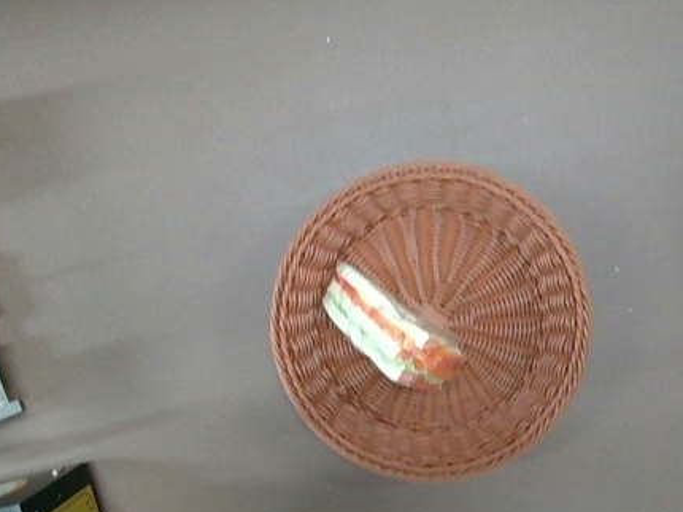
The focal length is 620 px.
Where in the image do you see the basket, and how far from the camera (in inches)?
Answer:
[518, 409], 23 inches
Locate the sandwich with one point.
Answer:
[391, 325]
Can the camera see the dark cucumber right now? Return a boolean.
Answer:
false
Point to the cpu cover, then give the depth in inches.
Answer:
cpu cover not found
